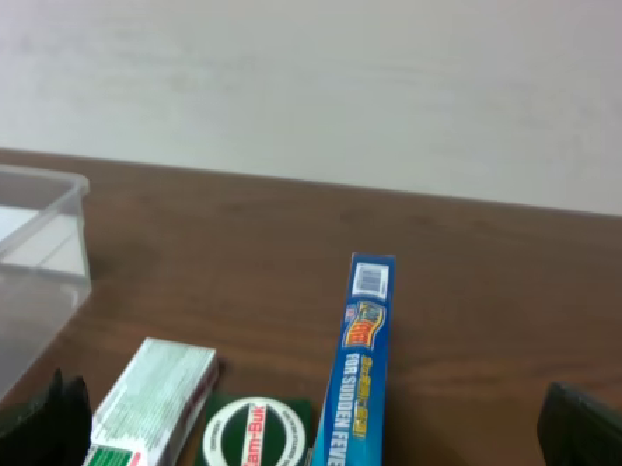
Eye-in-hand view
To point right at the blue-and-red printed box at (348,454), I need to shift 0.012 m to the right and 0.056 m down.
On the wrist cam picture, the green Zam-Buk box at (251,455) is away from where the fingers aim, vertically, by 0.129 m down.
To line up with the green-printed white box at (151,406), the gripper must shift left.
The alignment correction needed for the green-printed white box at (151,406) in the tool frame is 0.094 m to the left and 0.119 m down.
